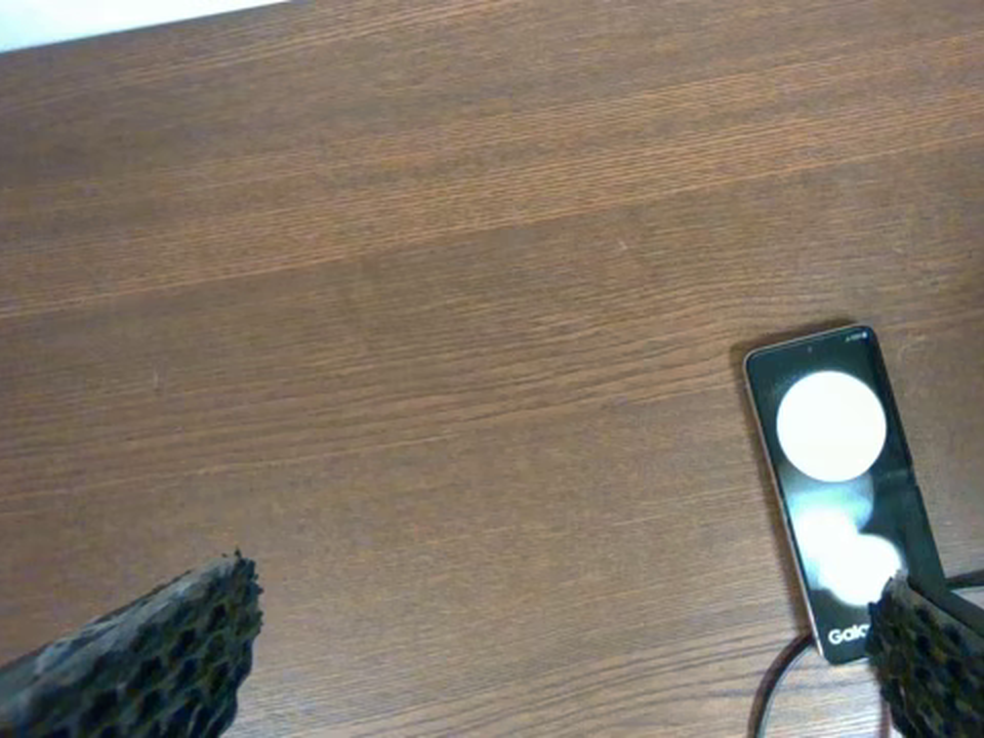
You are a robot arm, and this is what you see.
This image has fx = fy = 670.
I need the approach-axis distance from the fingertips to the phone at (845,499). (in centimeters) around 20.6 centimeters
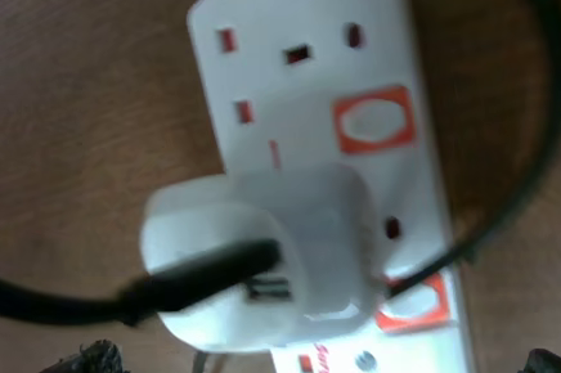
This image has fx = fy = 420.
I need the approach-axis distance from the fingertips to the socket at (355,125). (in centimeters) around 4.6 centimeters
